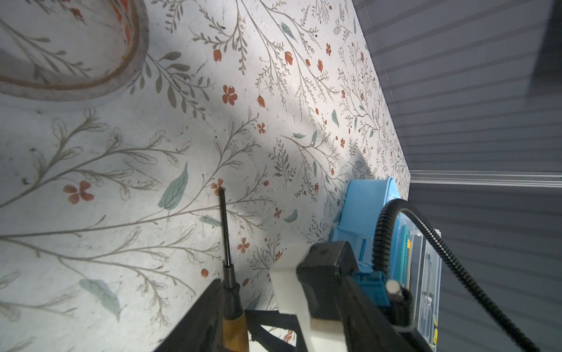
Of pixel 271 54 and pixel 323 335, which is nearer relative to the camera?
pixel 323 335

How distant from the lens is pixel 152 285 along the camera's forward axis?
140 mm

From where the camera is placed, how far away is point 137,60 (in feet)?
0.360

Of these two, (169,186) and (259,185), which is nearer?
(169,186)

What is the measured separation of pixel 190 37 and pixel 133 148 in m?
0.093

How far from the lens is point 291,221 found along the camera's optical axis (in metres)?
0.254

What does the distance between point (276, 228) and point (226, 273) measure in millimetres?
74

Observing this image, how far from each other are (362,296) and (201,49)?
0.192 m

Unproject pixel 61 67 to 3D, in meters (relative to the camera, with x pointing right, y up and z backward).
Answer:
(-0.117, 0.054, -0.105)

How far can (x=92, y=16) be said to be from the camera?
0.370 ft

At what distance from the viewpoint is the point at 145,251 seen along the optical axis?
5.38 inches

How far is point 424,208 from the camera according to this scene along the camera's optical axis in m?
0.818

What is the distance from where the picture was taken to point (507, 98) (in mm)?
477

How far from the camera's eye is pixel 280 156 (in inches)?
9.30

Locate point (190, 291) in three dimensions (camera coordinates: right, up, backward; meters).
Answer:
(-0.074, -0.087, -0.160)

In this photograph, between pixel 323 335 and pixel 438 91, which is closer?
pixel 323 335

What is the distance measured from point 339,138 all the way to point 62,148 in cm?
33.0

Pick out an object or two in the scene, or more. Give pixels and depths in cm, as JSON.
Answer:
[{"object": "tape roll", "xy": [135, 58], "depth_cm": 10.9}]
